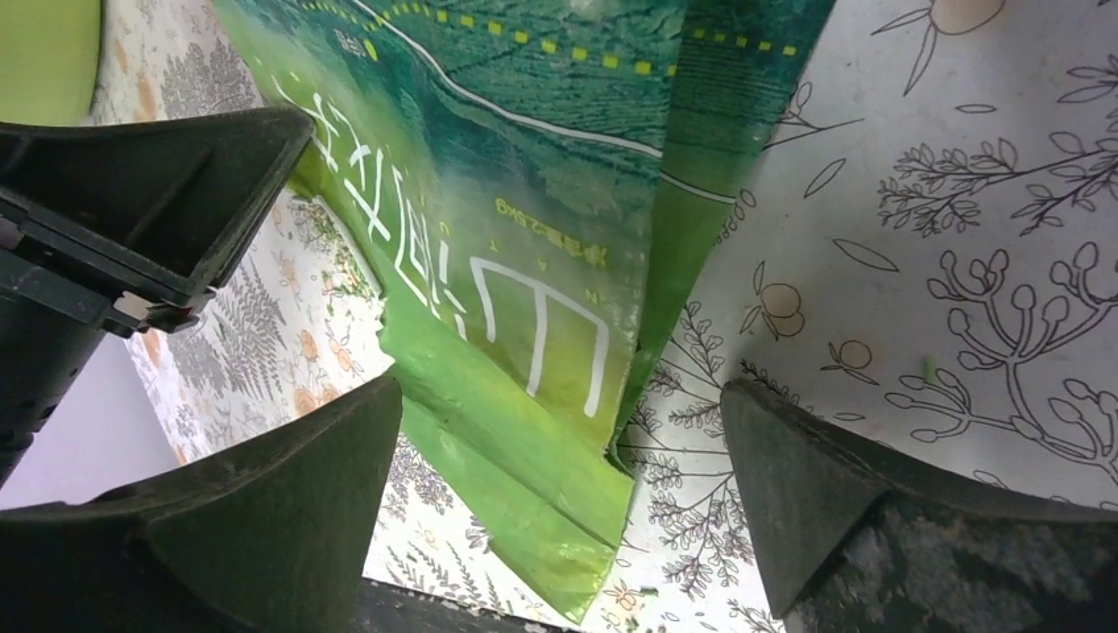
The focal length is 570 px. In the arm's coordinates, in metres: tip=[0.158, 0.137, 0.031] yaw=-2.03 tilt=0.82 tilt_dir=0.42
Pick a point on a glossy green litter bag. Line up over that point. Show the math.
Glossy green litter bag: pixel (545, 125)
Where the gripper would land: (561, 393)
Gap right in the picture: about 0.019 m (as if seen from straight overhead; perspective puts the point's pixel left of the landing spot)
Gap up in the picture: about 0.068 m
Picture right, in the arm's axes = (cos(yaw), sin(yaw)) = (cos(-2.03), sin(-2.03)) = (-0.443, -0.896)
Picture up, in the arm's axes = (-sin(yaw), cos(yaw)) = (0.896, -0.443)
Move = gap right * picture right + gap up * picture up = 0.019 * (-0.443, -0.896) + 0.068 * (0.896, -0.443) = (0.053, -0.047) m
Target = tip + move = (0.158, 0.137) + (0.053, -0.047) = (0.211, 0.090) m
Distance to move = sqrt(0.053^2 + (-0.047)^2) = 0.071 m
Lined up to begin with (within 0.02 m)? 0.071 >= 0.02, so no
